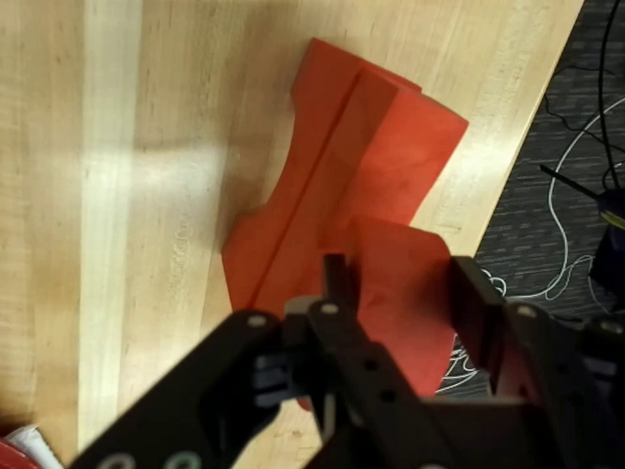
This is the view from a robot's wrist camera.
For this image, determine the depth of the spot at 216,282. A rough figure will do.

0.33 meters

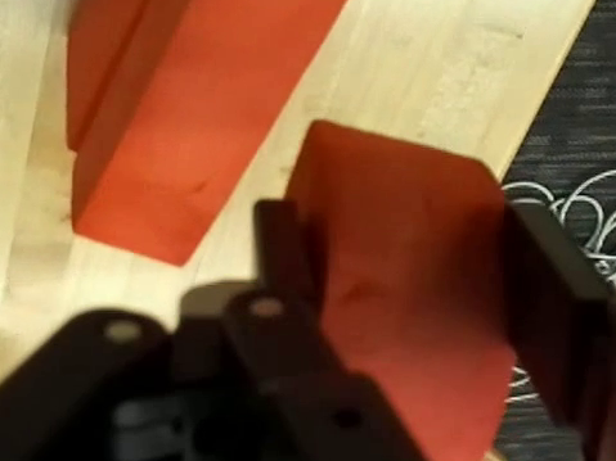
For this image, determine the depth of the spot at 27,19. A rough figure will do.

0.33 meters

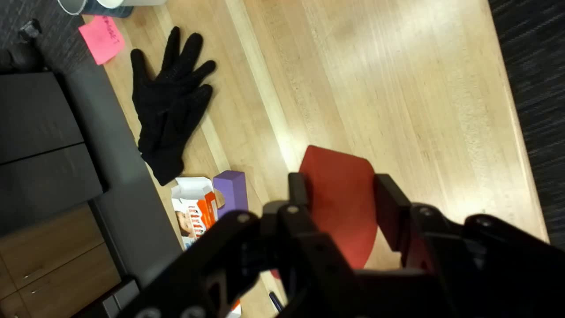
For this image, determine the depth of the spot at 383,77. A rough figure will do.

0.39 meters

